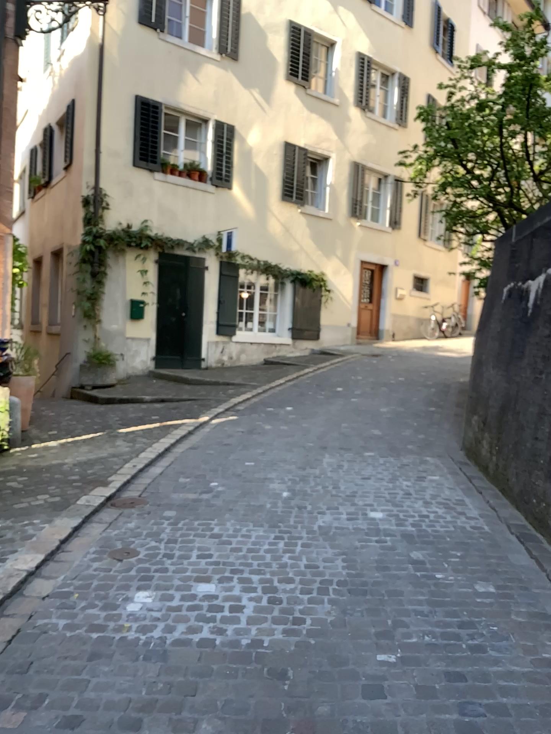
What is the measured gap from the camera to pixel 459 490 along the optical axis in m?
4.76

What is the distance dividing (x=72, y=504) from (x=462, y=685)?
2851mm

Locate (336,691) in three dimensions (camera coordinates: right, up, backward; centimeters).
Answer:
(22, -119, -225)

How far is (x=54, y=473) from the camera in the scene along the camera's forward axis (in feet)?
16.1

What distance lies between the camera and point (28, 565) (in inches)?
125

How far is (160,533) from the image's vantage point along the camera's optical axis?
12.4 ft

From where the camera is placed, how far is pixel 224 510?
4.25m

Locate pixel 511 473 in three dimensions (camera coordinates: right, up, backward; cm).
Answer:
(175, -81, -460)

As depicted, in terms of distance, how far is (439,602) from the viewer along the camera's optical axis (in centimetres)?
294

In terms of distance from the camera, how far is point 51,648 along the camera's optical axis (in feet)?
8.22

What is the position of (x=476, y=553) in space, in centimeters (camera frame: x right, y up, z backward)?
(115, -109, -354)

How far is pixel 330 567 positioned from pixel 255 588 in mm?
470

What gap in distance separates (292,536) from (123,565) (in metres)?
1.03

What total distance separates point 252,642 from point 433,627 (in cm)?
80

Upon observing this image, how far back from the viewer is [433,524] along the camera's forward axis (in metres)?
4.00

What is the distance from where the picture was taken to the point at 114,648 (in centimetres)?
250
